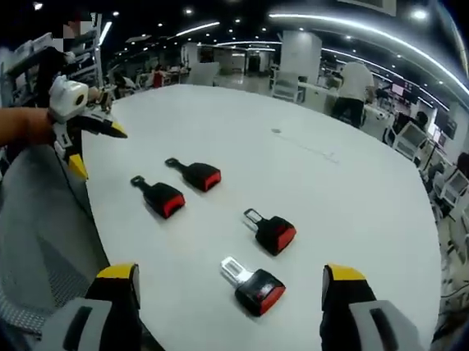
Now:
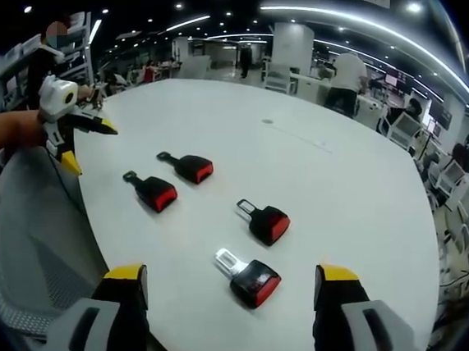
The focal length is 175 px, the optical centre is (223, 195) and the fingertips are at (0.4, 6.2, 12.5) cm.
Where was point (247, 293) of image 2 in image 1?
[251, 301]
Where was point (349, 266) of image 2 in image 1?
[356, 267]
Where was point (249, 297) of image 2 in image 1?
[253, 305]
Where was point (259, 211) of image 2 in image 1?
[265, 221]
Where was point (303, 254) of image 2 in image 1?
[308, 263]
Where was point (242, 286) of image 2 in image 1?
[247, 295]
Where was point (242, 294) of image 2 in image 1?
[247, 302]
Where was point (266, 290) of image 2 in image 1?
[270, 299]
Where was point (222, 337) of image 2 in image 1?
[225, 344]
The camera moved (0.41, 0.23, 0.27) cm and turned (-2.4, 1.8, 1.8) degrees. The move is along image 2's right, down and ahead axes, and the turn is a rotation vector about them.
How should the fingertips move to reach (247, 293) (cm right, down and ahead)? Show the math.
Same point in image 1: (251, 301)
Lens distortion: too large to triangulate
Depth ≈ 17.9 cm
Right of the camera ≈ 2.7 cm
Down from the camera ≈ 11.3 cm
Offset = (right, down, depth) - fingertips = (2.7, 11.3, 17.9) - (0.4, 6.2, 12.5) = (2.3, 5.1, 5.4) cm
Between the fingers? no
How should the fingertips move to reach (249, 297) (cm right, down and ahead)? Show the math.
Same point in image 1: (253, 305)
Lens distortion: too large to triangulate
Depth ≈ 17.7 cm
Right of the camera ≈ 3.0 cm
Down from the camera ≈ 11.8 cm
Offset = (right, down, depth) - fingertips = (3.0, 11.8, 17.7) - (0.4, 6.2, 12.5) = (2.6, 5.6, 5.2) cm
Between the fingers? no
